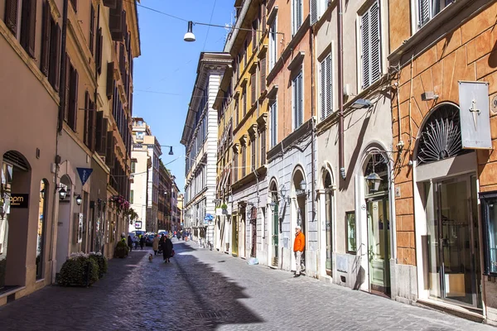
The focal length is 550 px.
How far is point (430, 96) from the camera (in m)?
9.984
